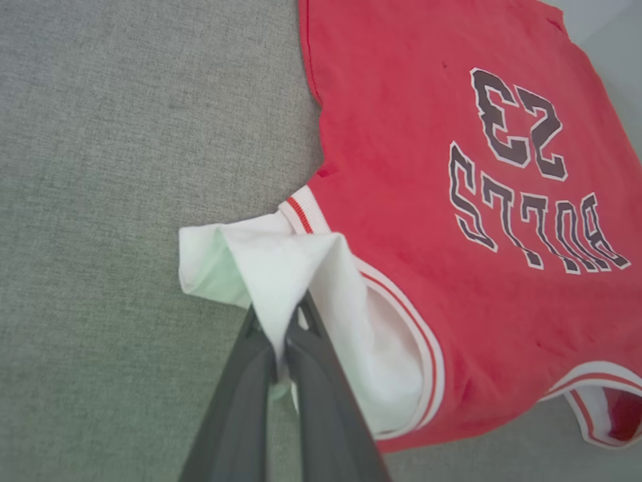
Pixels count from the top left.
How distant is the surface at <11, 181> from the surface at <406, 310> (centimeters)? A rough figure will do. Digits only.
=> 17
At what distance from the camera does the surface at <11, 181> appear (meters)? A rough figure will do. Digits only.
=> 0.12
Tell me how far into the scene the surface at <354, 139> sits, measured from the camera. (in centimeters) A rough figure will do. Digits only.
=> 18
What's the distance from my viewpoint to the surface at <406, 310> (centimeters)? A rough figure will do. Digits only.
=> 14
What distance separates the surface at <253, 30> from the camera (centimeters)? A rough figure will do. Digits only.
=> 18
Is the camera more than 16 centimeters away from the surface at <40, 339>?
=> No
